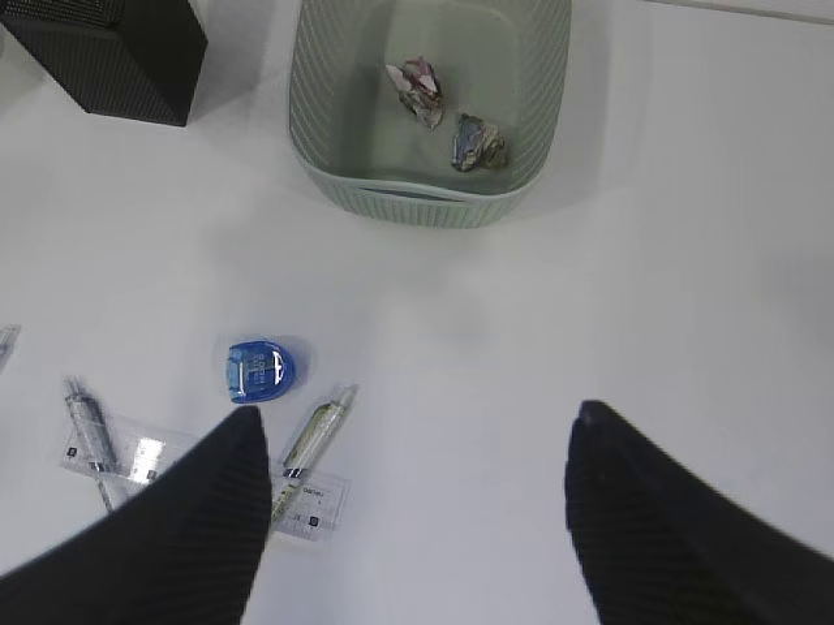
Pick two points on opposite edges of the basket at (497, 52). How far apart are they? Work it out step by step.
Actual size ≈ 15.7 cm
Opposite edges: (289, 113), (558, 113)
Size in the image = 558 - 289 = 269 px
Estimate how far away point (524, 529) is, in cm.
38.7
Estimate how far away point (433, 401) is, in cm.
40.6
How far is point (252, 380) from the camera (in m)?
0.390
